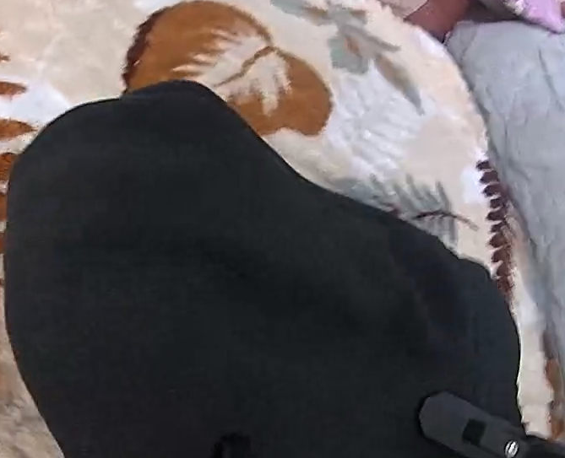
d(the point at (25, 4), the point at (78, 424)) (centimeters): 19
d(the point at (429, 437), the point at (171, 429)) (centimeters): 10
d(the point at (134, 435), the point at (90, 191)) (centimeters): 6
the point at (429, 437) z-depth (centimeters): 16
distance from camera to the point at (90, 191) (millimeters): 119
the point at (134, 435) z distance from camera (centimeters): 10
